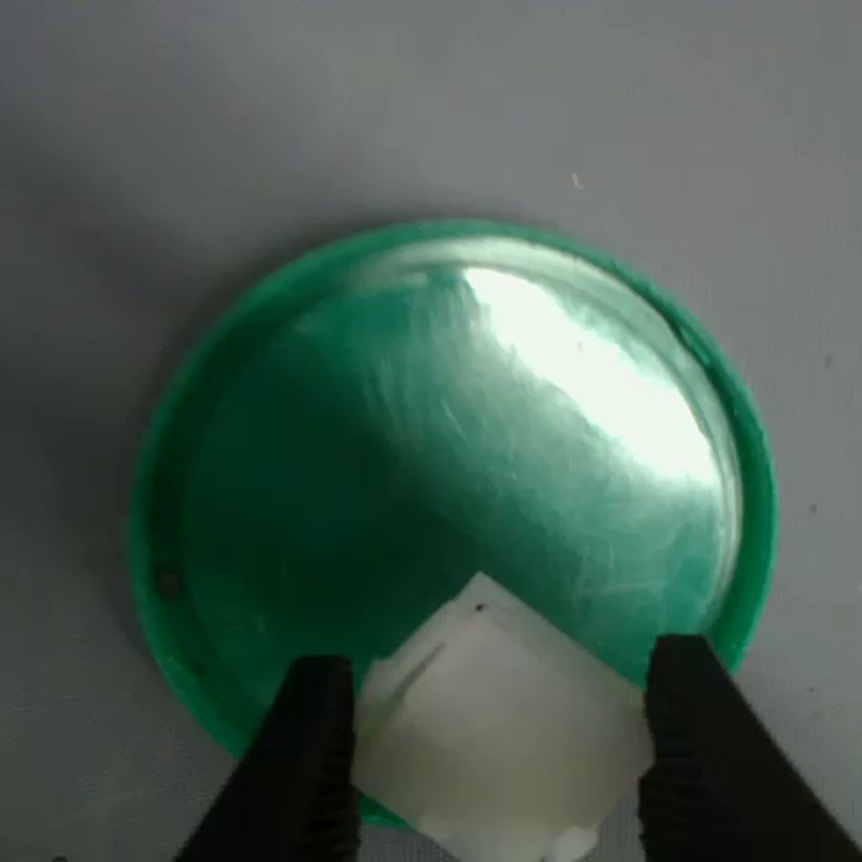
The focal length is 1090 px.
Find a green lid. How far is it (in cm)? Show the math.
Pixel: (440, 403)
Opposite edges: (131, 523), (753, 412)
Size in the image = √((753 − 131)² + (523 − 412)²) = 632 px
Physical size ≈ 8.8 cm
Depth = focal length × physical size ÷ size in the image = 1090 × 8.8 ÷ 632 = 15.2 cm
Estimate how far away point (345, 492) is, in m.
0.155
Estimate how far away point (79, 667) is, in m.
0.160
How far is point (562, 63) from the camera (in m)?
0.145
